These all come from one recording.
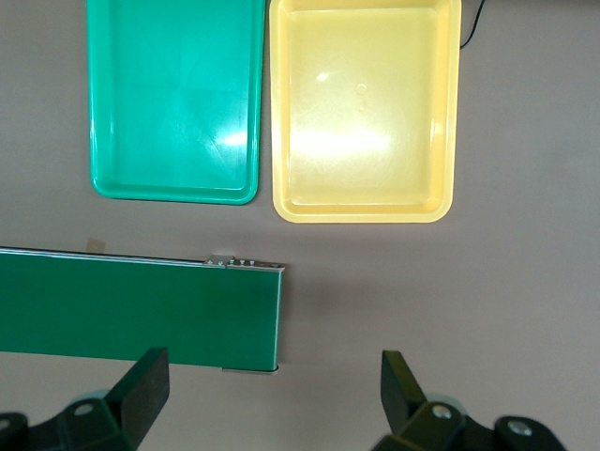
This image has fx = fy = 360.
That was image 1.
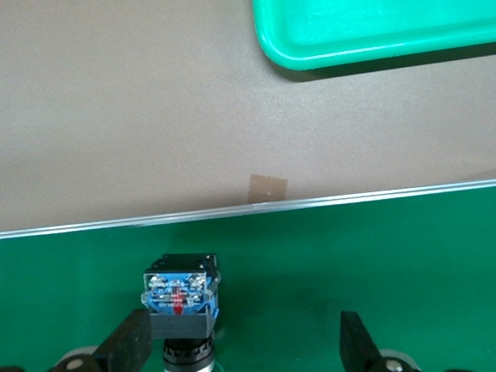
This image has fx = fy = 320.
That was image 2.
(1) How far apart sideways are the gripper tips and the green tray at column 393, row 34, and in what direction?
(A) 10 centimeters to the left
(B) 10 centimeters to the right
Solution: B
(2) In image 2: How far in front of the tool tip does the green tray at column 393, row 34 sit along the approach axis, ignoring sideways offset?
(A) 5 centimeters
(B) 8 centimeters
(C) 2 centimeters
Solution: B
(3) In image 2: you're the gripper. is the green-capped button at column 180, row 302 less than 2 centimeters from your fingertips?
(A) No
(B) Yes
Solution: A
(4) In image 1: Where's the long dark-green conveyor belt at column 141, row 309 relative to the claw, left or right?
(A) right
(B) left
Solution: B
